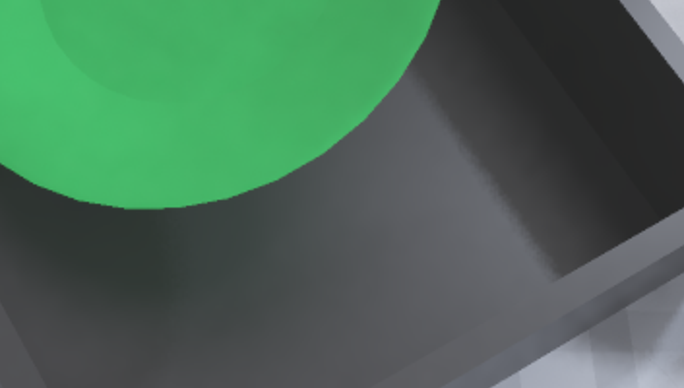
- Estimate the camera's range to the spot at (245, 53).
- approx. 492 millimetres
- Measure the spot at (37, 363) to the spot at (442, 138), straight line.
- approx. 200 millimetres
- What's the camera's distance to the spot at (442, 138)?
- approx. 575 millimetres
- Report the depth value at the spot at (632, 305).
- approx. 558 millimetres
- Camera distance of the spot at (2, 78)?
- approx. 497 millimetres
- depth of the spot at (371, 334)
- approx. 528 millimetres
